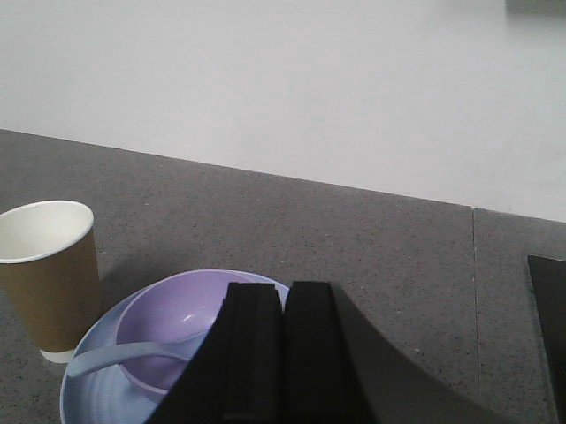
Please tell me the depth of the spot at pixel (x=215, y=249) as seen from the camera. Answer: Depth: 55.6 cm.
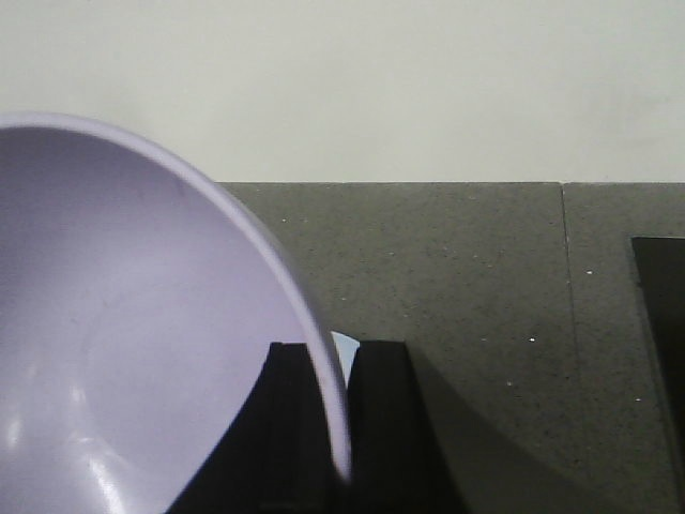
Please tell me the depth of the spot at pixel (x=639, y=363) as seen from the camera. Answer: Depth: 44.3 cm.
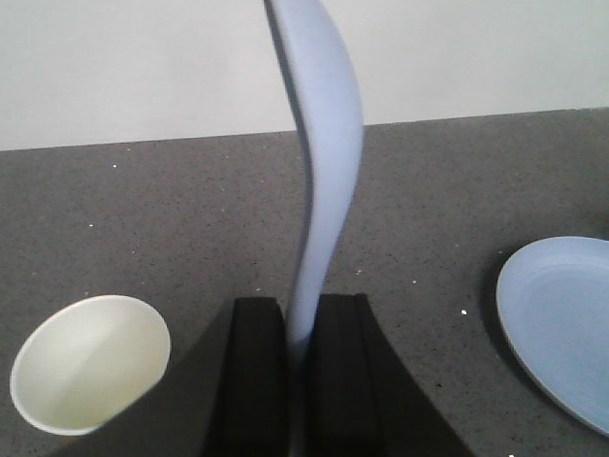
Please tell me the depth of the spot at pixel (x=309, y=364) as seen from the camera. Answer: Depth: 8.9 cm.
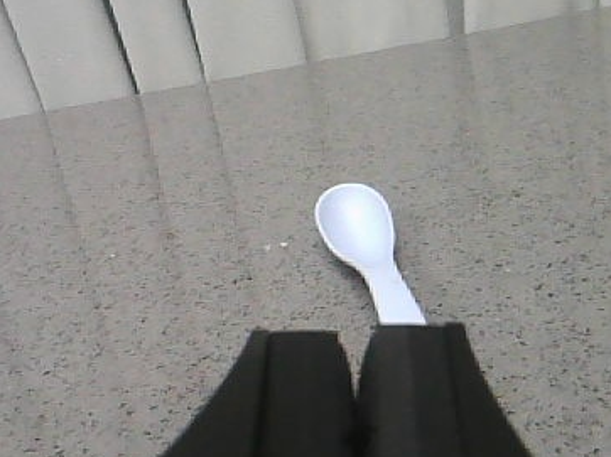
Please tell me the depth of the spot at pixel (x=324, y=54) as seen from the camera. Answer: Depth: 75.0 cm.
